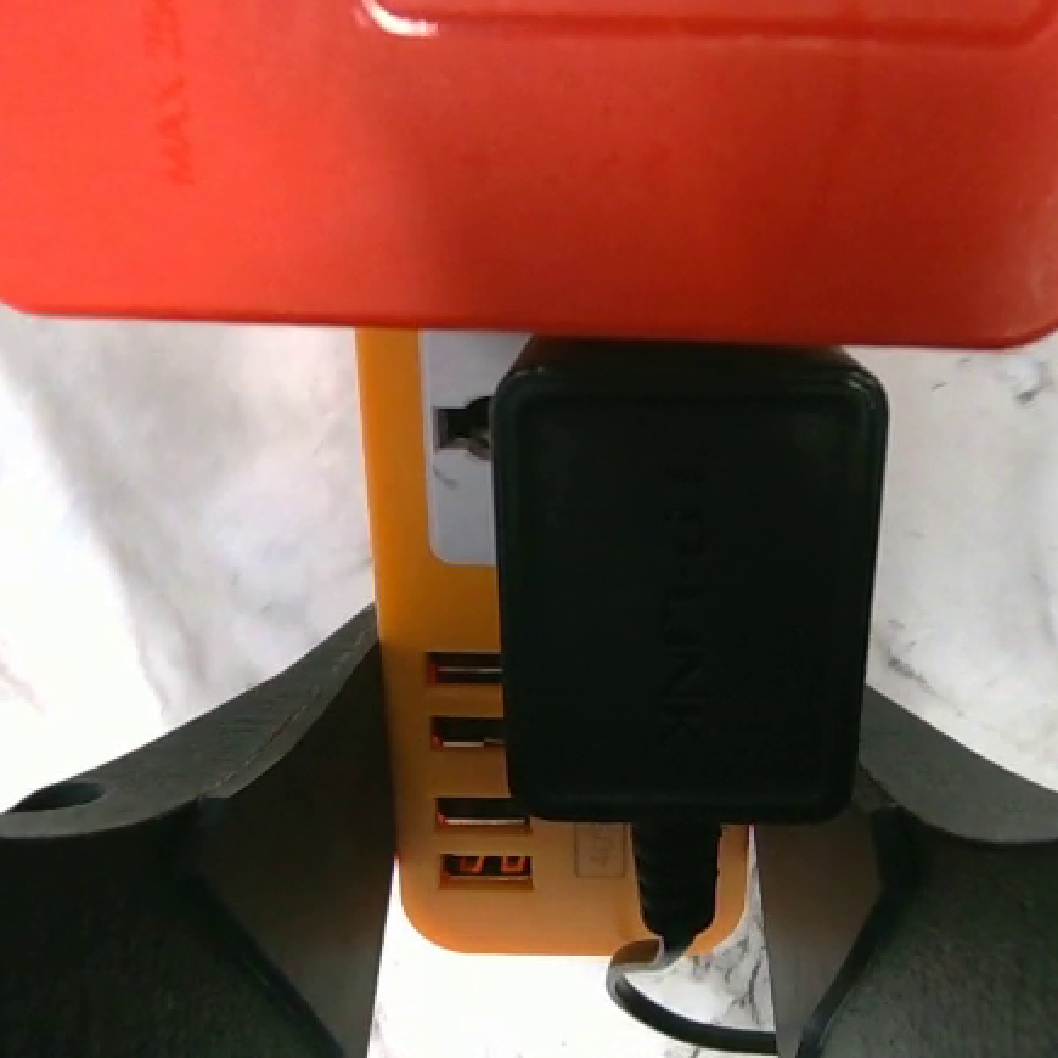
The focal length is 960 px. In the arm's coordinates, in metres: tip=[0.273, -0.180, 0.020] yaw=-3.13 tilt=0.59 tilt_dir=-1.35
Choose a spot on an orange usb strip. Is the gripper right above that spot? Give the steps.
Orange usb strip: at (494, 879)
Going straight down, the gripper lands at: (586, 606)
Offset right in the picture ~ -0.006 m
Offset up in the picture ~ -0.025 m
Picture right, in the arm's axes = (cos(yaw), sin(yaw)) = (cos(-3.13), sin(-3.13)) = (-1.000, -0.012)
Picture up, in the arm's axes = (-sin(yaw), cos(yaw)) = (0.012, -1.000)
Move = offset right * picture right + offset up * picture up = -0.006 * (-1.000, -0.012) + (-0.025) * (0.012, -1.000) = (0.006, 0.025) m
Goal = tip + move = (0.273, -0.180) + (0.006, 0.025) = (0.279, -0.155) m
Length of the move = sqrt(0.006**2 + 0.025**2) = 0.026 m
Lined up (within 0.02 m)? 0.026 >= 0.02, so no
